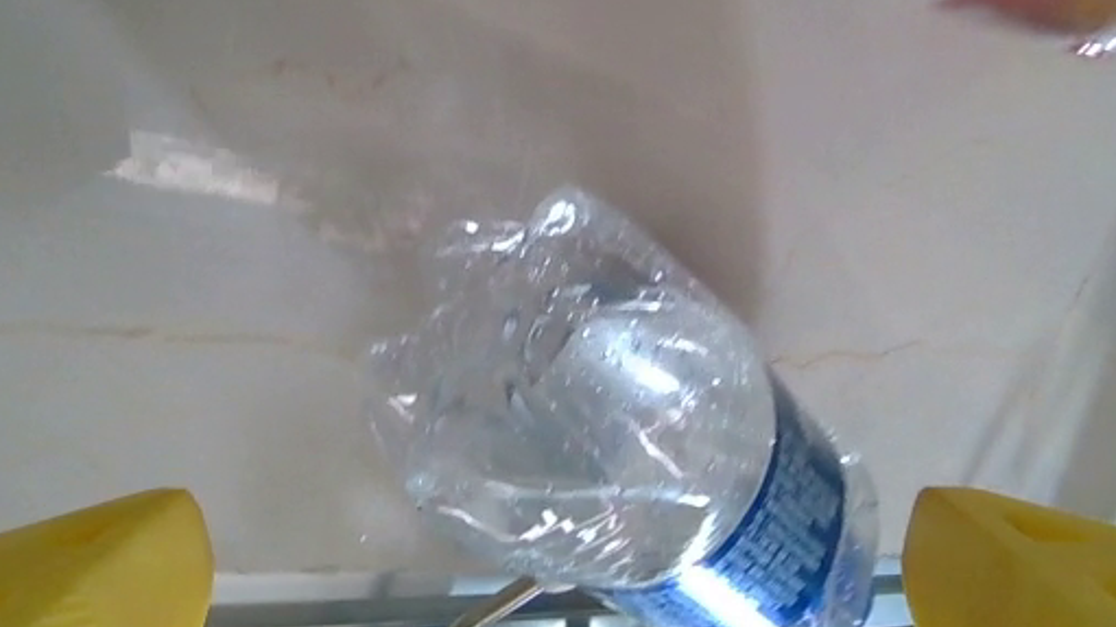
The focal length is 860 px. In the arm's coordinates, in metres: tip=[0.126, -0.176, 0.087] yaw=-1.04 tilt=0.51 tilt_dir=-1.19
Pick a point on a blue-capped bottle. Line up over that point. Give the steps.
Blue-capped bottle: pixel (582, 416)
Spot straight below the gripper: (342, 227)
Gap right in the picture: about 0.019 m
Gap up in the picture: about -0.013 m
Picture right, in the arm's axes = (cos(yaw), sin(yaw)) = (cos(-1.04), sin(-1.04)) = (0.506, -0.862)
Picture up, in the arm's axes = (-sin(yaw), cos(yaw)) = (0.862, 0.506)
Move = gap right * picture right + gap up * picture up = 0.019 * (0.506, -0.862) + (-0.013) * (0.862, 0.506) = (-0.002, -0.023) m
Goal = tip + move = (0.126, -0.176) + (-0.002, -0.023) = (0.124, -0.199) m
Length of the move = sqrt((-0.002)^2 + (-0.023)^2) = 0.023 m
Lined up already (within 0.02 m)? 0.023 >= 0.02, so no
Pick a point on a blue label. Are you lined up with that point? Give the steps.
Blue label: pixel (756, 586)
Spot straight below the gripper: (342, 227)
Gap right in the picture: about 0.047 m
Gap up in the picture: about -0.054 m
Picture right, in the arm's axes = (cos(yaw), sin(yaw)) = (cos(-1.04), sin(-1.04)) = (0.506, -0.862)
Picture up, in the arm's axes = (-sin(yaw), cos(yaw)) = (0.862, 0.506)
Move = gap right * picture right + gap up * picture up = 0.047 * (0.506, -0.862) + (-0.054) * (0.862, 0.506) = (-0.023, -0.068) m
Goal = tip + move = (0.126, -0.176) + (-0.023, -0.068) = (0.103, -0.244) m
Length of the move = sqrt((-0.023)^2 + (-0.068)^2) = 0.072 m
Lined up (within 0.02 m)? 0.072 >= 0.02, so no
